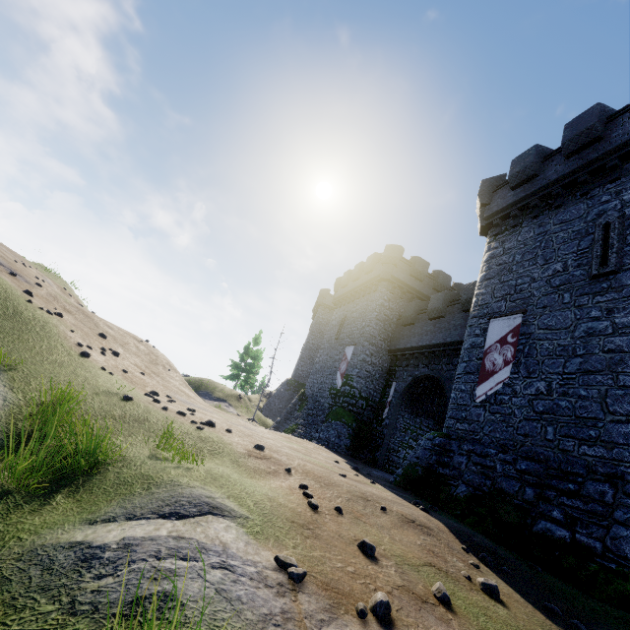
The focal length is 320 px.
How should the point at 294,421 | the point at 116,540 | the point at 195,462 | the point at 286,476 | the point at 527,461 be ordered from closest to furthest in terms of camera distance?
1. the point at 116,540
2. the point at 195,462
3. the point at 286,476
4. the point at 527,461
5. the point at 294,421

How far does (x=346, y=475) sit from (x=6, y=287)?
12183mm

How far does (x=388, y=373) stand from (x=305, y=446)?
11568 millimetres

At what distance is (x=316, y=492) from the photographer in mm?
6477

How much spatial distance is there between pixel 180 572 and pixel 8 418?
4.54 meters

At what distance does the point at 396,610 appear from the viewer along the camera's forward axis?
3.67 m

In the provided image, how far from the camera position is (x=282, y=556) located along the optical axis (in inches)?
144

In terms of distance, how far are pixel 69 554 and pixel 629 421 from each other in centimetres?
1209

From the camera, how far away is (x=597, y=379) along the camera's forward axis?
31.3 feet

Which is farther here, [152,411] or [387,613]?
[152,411]

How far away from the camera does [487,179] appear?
18.2m

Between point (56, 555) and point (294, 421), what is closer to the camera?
point (56, 555)

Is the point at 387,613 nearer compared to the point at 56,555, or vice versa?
the point at 56,555

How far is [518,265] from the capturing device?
47.0ft

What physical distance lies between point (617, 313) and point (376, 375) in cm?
1632

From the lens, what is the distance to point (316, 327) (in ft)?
182

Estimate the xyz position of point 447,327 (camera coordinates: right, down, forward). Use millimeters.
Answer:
(8518, 792, 20266)

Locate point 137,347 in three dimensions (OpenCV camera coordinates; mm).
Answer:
(-8919, 1655, 15812)

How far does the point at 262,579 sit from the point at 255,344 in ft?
153

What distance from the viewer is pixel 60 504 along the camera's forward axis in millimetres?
4059

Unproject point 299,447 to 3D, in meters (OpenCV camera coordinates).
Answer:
(-0.67, 5.80, 13.80)

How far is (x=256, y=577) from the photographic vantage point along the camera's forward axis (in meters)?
3.26

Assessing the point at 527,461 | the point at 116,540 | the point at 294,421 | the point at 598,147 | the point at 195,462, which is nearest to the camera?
the point at 116,540
